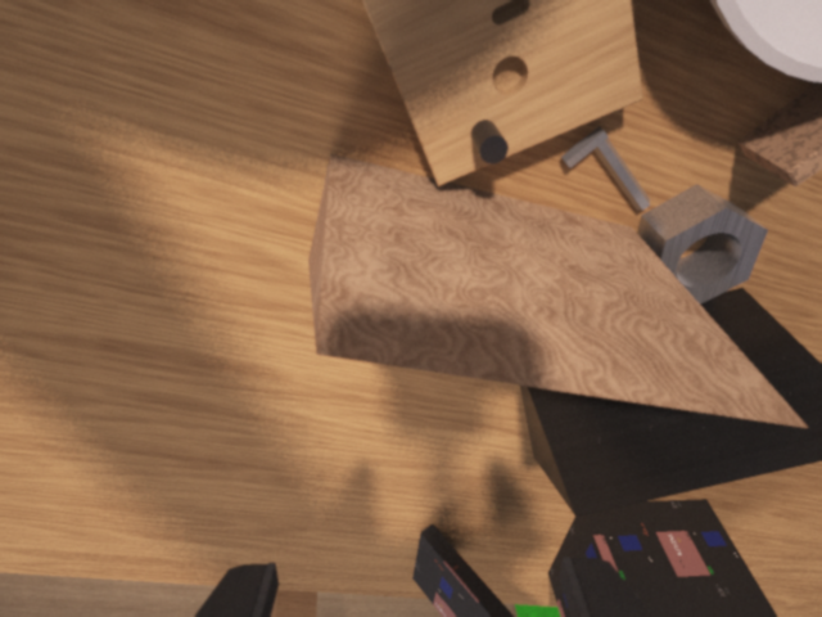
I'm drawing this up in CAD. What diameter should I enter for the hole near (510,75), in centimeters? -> 1 cm
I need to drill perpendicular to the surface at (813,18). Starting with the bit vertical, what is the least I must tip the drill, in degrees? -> 45 deg
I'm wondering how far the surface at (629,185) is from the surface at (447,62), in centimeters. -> 8 cm
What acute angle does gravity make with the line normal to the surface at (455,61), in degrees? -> 0 deg
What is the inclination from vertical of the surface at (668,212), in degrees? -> 0 deg
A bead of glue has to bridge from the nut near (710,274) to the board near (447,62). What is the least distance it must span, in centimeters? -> 5 cm
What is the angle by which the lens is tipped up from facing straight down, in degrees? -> 38 deg
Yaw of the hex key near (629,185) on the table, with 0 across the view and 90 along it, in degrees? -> 47 deg
